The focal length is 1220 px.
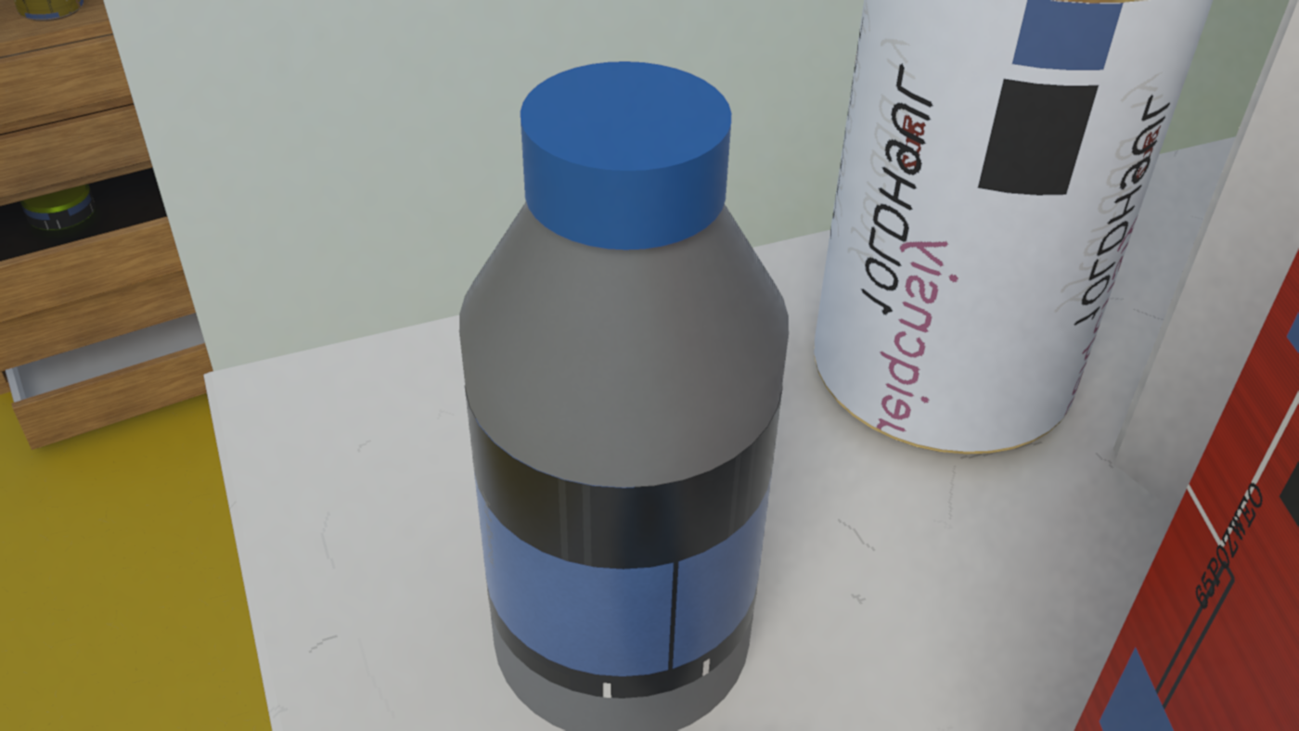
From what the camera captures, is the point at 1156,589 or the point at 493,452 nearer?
the point at 1156,589

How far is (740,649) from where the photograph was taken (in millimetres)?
237

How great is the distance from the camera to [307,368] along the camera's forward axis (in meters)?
0.31

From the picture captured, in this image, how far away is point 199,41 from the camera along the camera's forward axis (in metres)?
0.49

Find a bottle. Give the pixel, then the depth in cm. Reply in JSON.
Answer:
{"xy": [623, 405], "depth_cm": 17.7}

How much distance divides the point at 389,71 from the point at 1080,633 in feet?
1.28

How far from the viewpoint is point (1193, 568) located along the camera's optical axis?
5.13 inches

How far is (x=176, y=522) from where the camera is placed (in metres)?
1.50

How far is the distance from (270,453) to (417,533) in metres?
0.04

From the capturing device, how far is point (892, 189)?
9.97 inches

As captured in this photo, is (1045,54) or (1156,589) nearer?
(1156,589)

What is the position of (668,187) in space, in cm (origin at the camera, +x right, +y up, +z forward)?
(0.3, 2.4, 16.5)

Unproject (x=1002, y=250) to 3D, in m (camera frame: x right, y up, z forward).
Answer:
(0.072, 0.023, 0.248)

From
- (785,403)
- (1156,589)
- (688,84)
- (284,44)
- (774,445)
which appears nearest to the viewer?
(1156,589)

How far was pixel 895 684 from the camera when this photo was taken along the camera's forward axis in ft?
0.80

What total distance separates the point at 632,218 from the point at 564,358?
24 millimetres

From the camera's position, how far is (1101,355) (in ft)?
1.05

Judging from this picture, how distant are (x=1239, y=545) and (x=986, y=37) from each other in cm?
12.6
